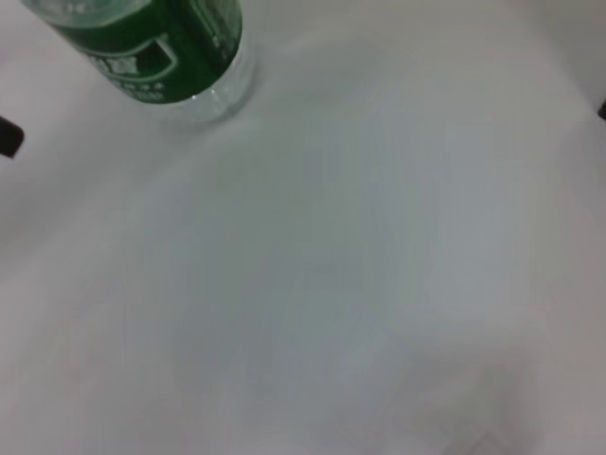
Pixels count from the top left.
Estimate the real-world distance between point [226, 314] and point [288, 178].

6 cm

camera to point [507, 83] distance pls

23 cm

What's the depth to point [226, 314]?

23 cm

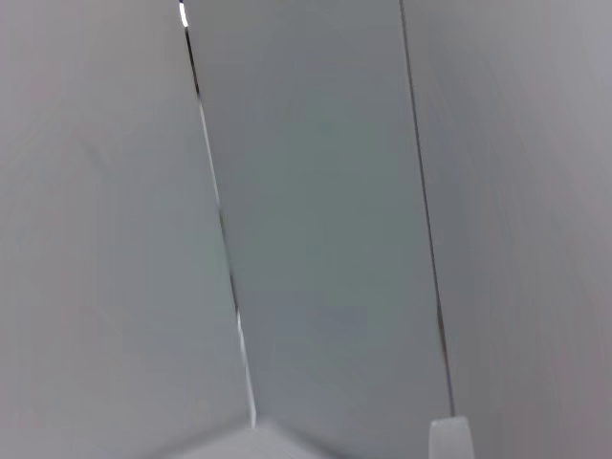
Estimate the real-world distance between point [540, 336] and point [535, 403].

6 cm

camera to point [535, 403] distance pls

48 cm

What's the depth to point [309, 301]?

74 cm

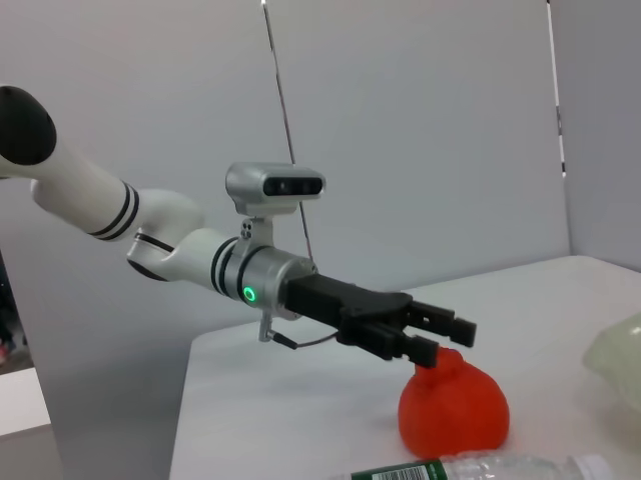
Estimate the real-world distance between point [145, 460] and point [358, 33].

68 cm

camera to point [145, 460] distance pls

89 cm

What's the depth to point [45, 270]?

82 cm

